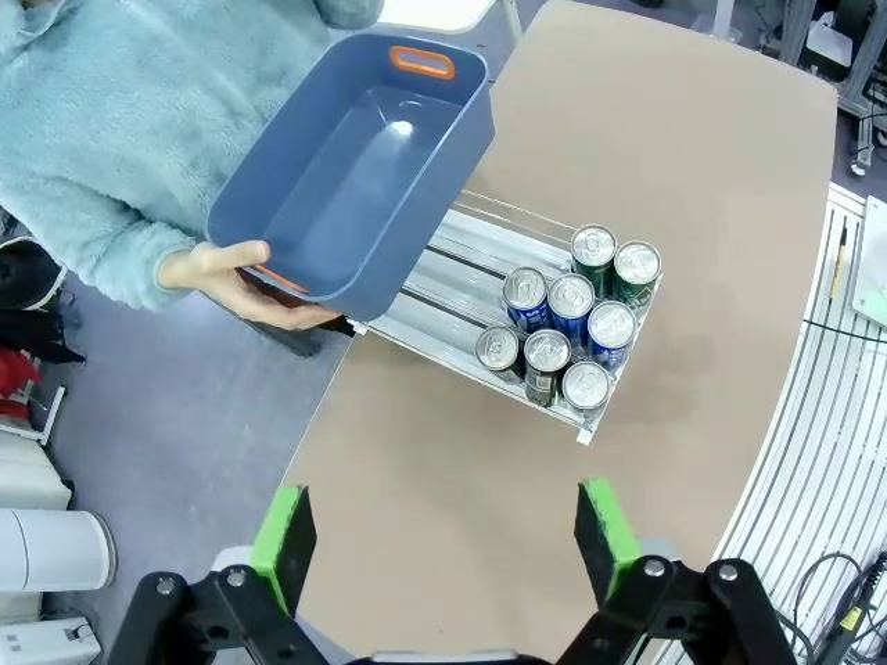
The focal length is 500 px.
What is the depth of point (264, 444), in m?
1.757
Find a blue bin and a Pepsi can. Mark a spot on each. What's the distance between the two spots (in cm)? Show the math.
Blue bin: pixel (349, 180), depth: about 54.0 cm
Pepsi can: pixel (524, 290), depth: about 54.8 cm
Difference in the image plane: about 23.3 cm
Depth difference = 54.8 - 54.0 = 0.8 cm
Straight-line distance = sqrt(difference in the image plane^2 + depth difference^2) = sqrt(23.3^2 + 0.8^2) = 23.3 cm
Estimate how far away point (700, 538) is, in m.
0.547
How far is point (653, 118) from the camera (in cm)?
70.3
